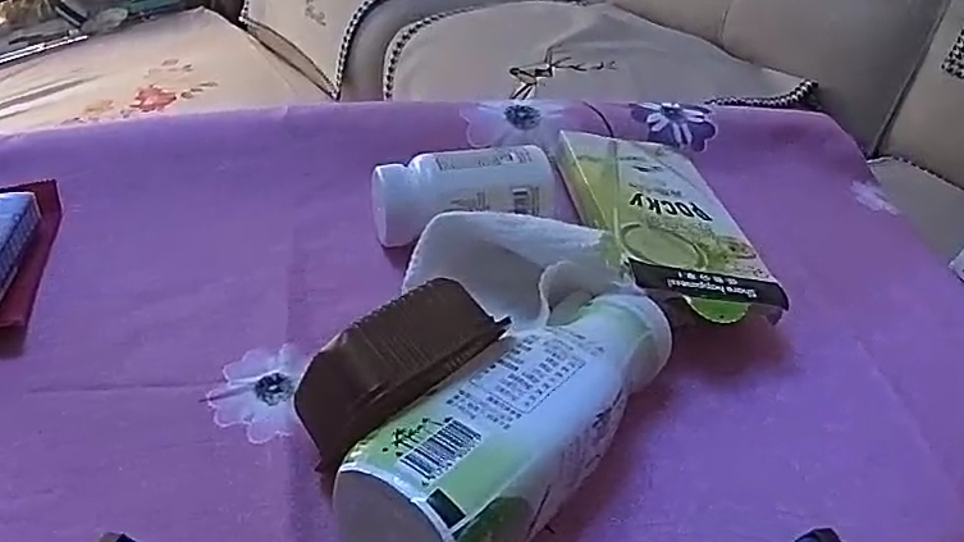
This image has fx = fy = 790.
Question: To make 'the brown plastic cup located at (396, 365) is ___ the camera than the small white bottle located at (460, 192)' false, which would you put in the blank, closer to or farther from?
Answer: farther from

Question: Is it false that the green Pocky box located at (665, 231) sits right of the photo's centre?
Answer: no

